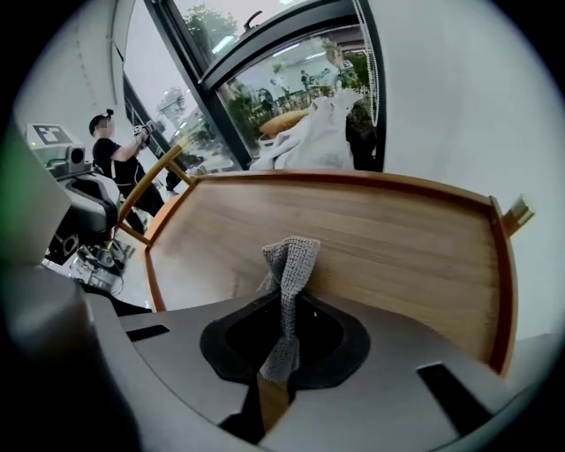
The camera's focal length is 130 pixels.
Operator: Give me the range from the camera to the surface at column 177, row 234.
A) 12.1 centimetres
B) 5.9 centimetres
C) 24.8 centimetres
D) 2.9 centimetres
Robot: C)
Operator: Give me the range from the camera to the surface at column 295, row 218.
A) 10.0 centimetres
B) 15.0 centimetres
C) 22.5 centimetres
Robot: B)
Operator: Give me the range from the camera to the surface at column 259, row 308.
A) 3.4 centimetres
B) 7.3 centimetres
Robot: B)
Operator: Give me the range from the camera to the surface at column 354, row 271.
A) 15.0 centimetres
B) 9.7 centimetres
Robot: B)
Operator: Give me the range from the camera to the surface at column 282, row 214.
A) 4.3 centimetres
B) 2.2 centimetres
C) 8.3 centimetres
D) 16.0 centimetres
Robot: D)
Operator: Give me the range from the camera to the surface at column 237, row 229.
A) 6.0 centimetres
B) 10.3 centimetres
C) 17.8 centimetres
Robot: C)
